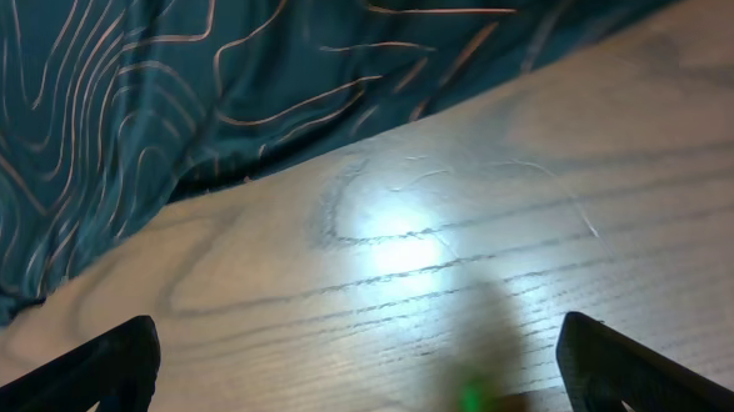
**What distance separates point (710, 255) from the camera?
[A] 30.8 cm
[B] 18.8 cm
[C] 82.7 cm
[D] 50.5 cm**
B

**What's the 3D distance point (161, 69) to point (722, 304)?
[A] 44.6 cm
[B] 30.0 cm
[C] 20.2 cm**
B

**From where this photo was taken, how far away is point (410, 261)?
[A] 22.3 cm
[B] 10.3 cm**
A

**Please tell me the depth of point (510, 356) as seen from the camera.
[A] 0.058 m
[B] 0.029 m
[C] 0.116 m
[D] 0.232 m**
D

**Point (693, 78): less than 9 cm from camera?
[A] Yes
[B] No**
B

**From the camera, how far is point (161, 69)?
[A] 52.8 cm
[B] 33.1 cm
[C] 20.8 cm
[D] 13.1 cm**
C

